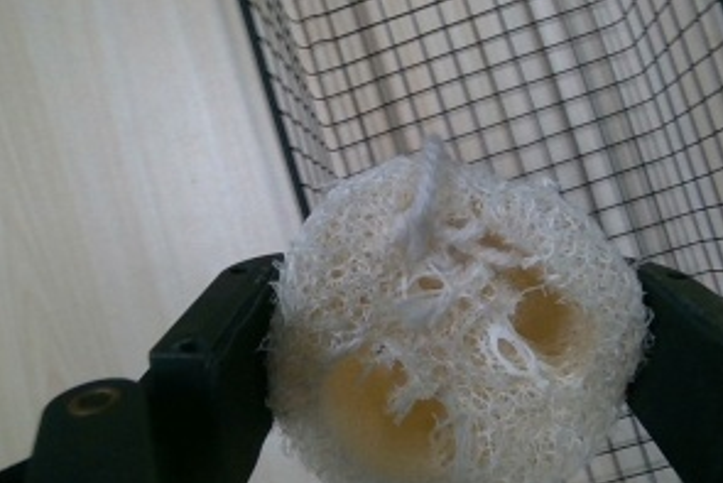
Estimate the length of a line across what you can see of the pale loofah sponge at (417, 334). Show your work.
Physical size ≈ 5.1 cm
Opposite edges: (280, 278), (613, 414)
Size in pixels = √((613 − 280)² + (414 − 278)²) = 360 px
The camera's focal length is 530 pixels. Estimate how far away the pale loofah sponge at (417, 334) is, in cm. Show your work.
Distance from the camera = focal length × physical size / size in pixels = 530 × 5.1 / 360 = 7.5 cm
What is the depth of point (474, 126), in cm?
24.7
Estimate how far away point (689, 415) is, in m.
0.074
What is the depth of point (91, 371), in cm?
26.8
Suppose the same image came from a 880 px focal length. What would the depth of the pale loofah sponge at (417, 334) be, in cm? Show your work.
Distance from the camera = focal length × physical size / size in pixels = 880 × 5.1 / 360 = 12.5 cm
